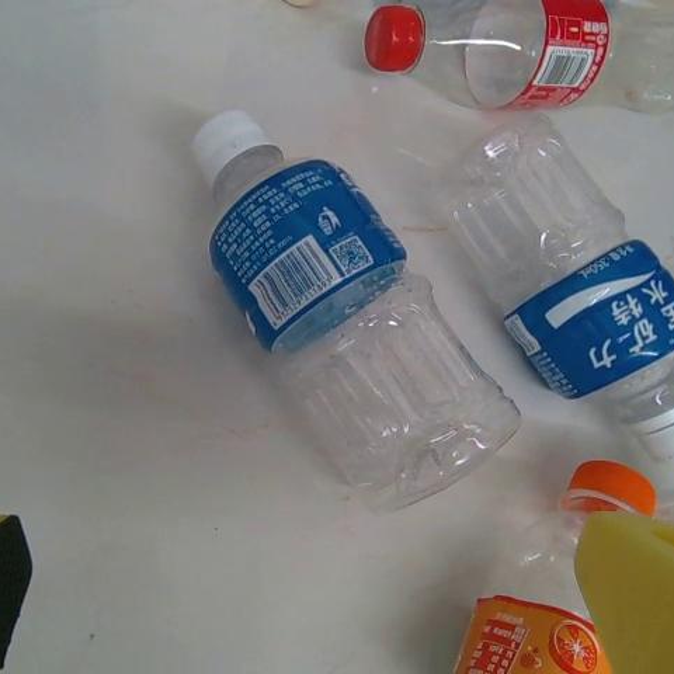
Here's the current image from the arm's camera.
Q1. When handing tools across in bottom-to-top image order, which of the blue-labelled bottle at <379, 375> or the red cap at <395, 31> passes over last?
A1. The red cap

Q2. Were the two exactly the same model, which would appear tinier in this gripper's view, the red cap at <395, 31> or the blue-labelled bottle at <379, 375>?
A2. The red cap

